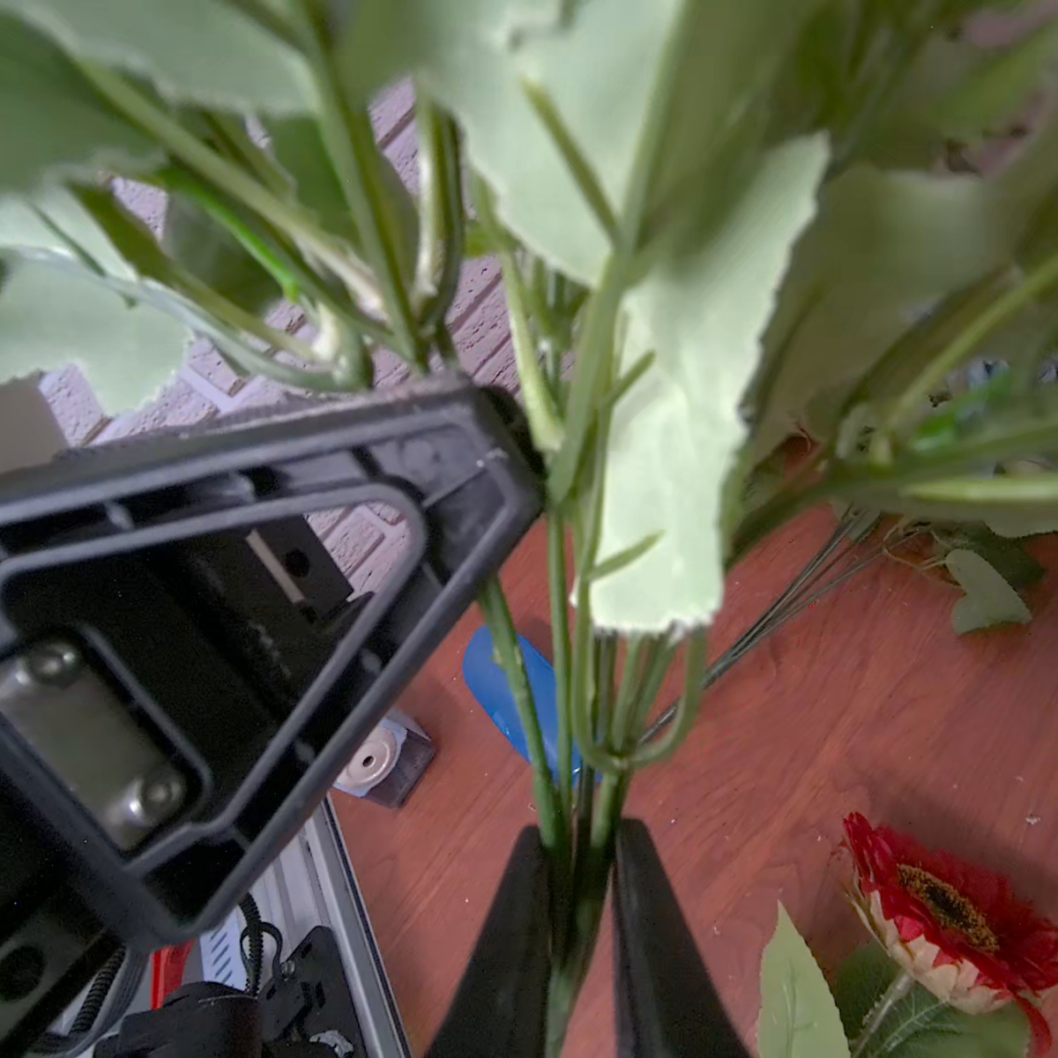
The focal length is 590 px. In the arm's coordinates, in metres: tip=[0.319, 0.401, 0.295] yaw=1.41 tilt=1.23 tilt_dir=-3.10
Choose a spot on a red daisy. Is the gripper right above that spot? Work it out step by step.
Red daisy: at (971, 938)
Where the gripper would land: (863, 983)
Offset right in the image ≈ 0.050 m
Offset up in the image ≈ 0.009 m
Image right, in the arm's axes = (cos(yaw), sin(yaw)) = (cos(1.41), sin(1.41)) = (0.160, 0.987)
Image up, in the arm's axes = (-sin(yaw), cos(yaw)) = (-0.987, 0.160)
Move = offset right × image right + offset up × image up = 0.050 × (0.160, 0.987) + 0.009 × (-0.987, 0.160) = (-0.001, 0.051) m
Goal = tip + move = (0.319, 0.401) + (-0.001, 0.051) = (0.318, 0.452) m
Distance to move = √((-0.001)² + 0.051²) = 0.051 m
Lined up (within 0.02 m)? 0.051 ≥ 0.02, so no
